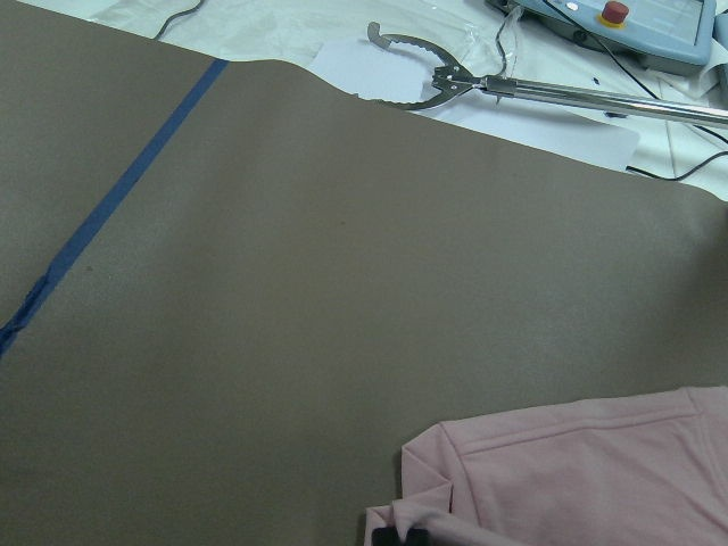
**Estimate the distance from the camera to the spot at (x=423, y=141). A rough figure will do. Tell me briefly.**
Looks like 35cm.

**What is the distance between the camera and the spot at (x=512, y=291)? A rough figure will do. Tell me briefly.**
29cm, roughly.

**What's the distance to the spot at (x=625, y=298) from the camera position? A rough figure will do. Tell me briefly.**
Close to 30cm.

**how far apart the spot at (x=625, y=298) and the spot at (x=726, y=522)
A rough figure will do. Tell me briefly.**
It's about 12cm.

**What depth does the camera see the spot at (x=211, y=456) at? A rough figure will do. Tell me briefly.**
Approximately 22cm.

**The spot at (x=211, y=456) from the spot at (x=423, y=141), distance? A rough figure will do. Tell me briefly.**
Just about 24cm.

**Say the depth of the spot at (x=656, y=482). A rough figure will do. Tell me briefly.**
Its depth is about 24cm.

